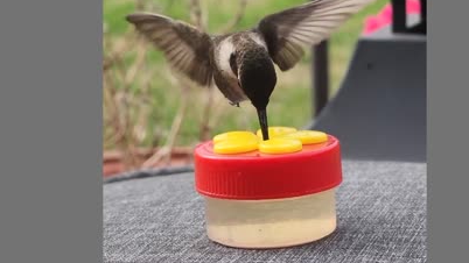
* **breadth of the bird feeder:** 58 millimetres
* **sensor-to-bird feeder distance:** 601 millimetres
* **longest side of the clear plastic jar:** 53 millimetres
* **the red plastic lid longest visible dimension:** 59 millimetres
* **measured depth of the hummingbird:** 602 millimetres
